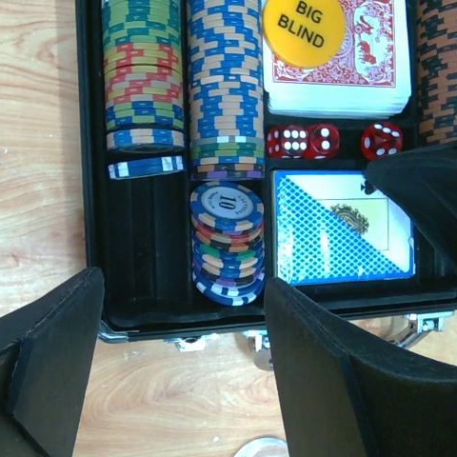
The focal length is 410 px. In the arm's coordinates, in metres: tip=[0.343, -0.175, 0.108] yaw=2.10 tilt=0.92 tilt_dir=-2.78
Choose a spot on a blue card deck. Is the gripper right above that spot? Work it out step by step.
Blue card deck: at (327, 228)
Going straight down, the gripper lands at: (152, 269)
Offset right in the image ≈ 0.097 m
Offset up in the image ≈ 0.025 m
Image right, in the arm's axes = (cos(yaw), sin(yaw)) = (cos(2.10), sin(2.10)) = (-0.505, 0.863)
Image up, in the arm's axes = (-sin(yaw), cos(yaw)) = (-0.863, -0.505)
Move = offset right · image right + offset up · image up = 0.097 · (-0.505, 0.863) + 0.025 · (-0.863, -0.505) = (-0.071, 0.071) m
New position = tip + move = (0.343, -0.175) + (-0.071, 0.071) = (0.272, -0.104) m
Distance to move = √((-0.071)² + 0.071²) = 0.100 m
Lined up (within 0.02 m)? 0.100 ≥ 0.02, so no
